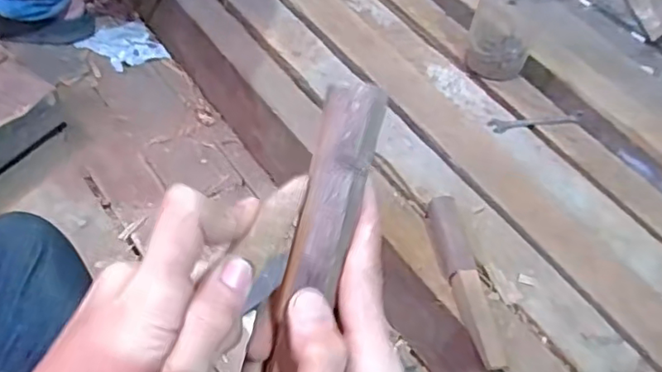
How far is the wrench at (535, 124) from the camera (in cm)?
84.6
